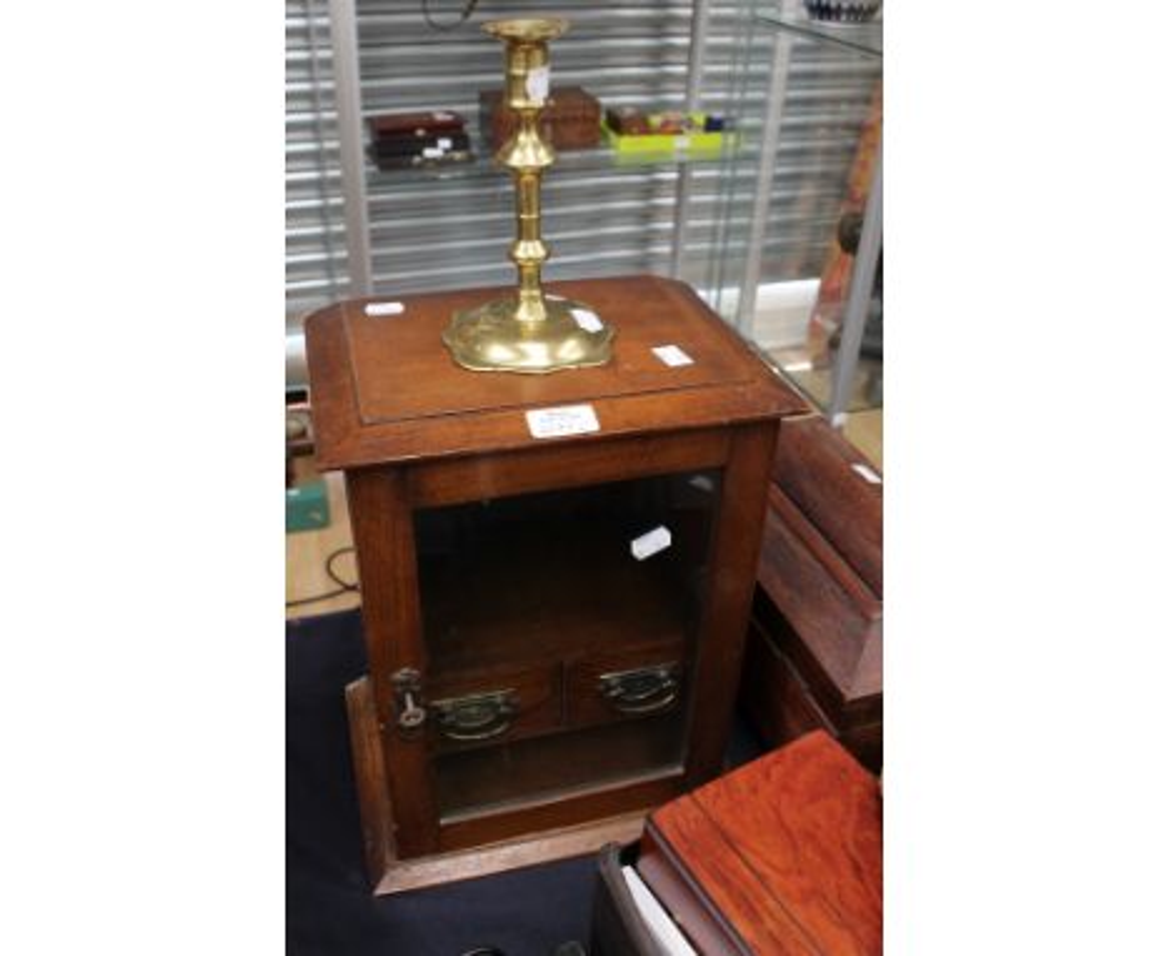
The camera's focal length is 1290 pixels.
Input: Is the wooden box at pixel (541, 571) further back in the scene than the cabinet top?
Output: yes
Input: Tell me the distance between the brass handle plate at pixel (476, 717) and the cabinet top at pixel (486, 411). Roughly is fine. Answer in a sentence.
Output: As the crow flies, the brass handle plate at pixel (476, 717) to the cabinet top at pixel (486, 411) is 0.23 metres.
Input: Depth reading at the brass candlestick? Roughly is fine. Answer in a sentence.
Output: The z-distance from the camera to the brass candlestick is 0.81 metres.
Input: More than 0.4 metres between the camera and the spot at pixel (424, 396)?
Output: yes
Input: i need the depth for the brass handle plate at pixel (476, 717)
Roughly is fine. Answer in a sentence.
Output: The distance between the camera and the brass handle plate at pixel (476, 717) comes out to 0.86 metres.
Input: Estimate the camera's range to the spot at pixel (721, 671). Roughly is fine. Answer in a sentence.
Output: The spot at pixel (721, 671) has a depth from the camera of 0.89 metres.
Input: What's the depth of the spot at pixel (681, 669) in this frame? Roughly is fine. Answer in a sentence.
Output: The camera depth at the spot at pixel (681, 669) is 0.90 metres.
